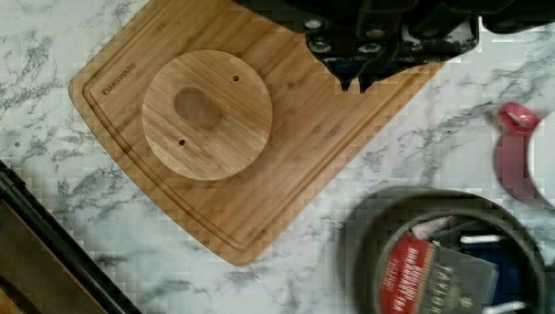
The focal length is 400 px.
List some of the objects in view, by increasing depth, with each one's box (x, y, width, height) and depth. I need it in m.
dark round bowl: [355, 191, 192, 123]; 0.334 m
round wooden lid: [143, 50, 129, 131]; 0.390 m
pink mug: [495, 102, 60, 106]; 0.410 m
wooden cutting board: [69, 0, 371, 264]; 0.461 m

